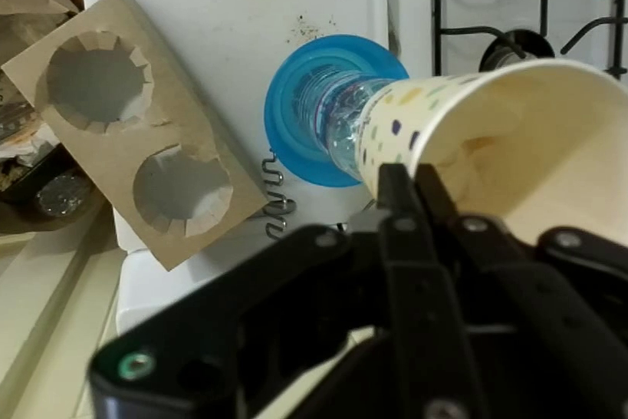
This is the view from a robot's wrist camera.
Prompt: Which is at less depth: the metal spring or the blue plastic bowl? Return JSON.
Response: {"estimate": "blue plastic bowl"}

